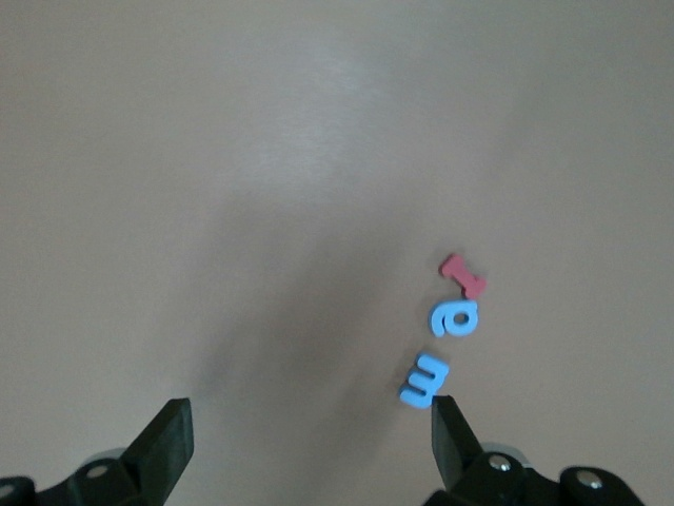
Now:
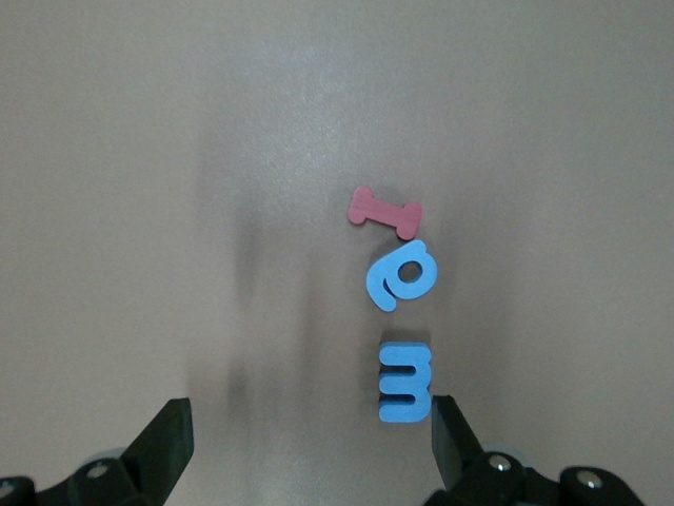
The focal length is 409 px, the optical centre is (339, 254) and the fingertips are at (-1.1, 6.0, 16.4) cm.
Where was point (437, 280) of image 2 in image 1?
[475, 331]
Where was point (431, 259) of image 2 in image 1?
[476, 317]
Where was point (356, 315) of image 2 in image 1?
[414, 329]
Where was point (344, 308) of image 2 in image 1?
[410, 321]
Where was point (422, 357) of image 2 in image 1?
[443, 371]
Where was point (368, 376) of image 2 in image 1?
[402, 369]
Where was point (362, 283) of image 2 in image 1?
[428, 311]
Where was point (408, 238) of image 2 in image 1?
[468, 298]
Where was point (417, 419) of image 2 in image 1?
[422, 406]
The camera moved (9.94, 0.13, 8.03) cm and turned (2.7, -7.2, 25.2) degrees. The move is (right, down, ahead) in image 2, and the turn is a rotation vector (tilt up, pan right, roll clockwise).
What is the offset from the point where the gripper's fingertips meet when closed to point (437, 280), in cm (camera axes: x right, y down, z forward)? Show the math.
Match in image 1: (475, 331)
Lens distortion: small
Corrected for the turn = (475, 331) rotated by (-2.7, 7.2, -25.2) degrees = (560, 274)
Disparity in x = 560 - 437 = 123 px
Pixels from centre = 560 - 339 = 221 px
Depth = (focal length * move right - pixels from centre * move ahead) / disparity = (409 * 9.94 - 221 * 8.03) / 123 = (4065.46 - 1774.63) / 123 = 2290.83 / 123 = 18.6 cm
Right of the camera = (x - centre x) * depth / focal length = (437 - 339) * 18.6 / 409 = 4.5 cm
Down from the camera = (y - centre y) * depth / focal length = (280 - 254) * 18.6 / 409 = 1.2 cm
From the fingertips = (right, down, depth) - fingertips = (4.5, 1.2, 18.6) - (-1.1, 6.0, 16.4) = (5.6, -4.8, 2.2) cm
If I closed now, would that point be between the fingertips? no
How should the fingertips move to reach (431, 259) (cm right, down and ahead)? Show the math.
Match in image 1: (476, 317)
Lens distortion: small
Corrected for the turn = (476, 317) rotated by (-2.7, 7.2, -25.2) degrees = (555, 260)
Disparity in x = 555 - 431 = 124 px
Pixels from centre = 555 - 339 = 216 px
Depth = (focal length * move right - pixels from centre * move ahead) / disparity = (409 * 9.94 - 216 * 8.03) / 124 = (4065.46 - 1734.48) / 124 = 2330.98 / 124 = 18.8 cm
Right of the camera = (x - centre x) * depth / focal length = (431 - 339) * 18.8 / 409 = 4.2 cm
Down from the camera = (y - centre y) * depth / focal length = (259 - 254) * 18.8 / 409 = 0.2 cm
From the fingertips = (right, down, depth) - fingertips = (4.2, 0.2, 18.8) - (-1.1, 6.0, 16.4) = (5.3, -5.8, 2.4) cm
If I closed now, would that point be between the fingertips? no
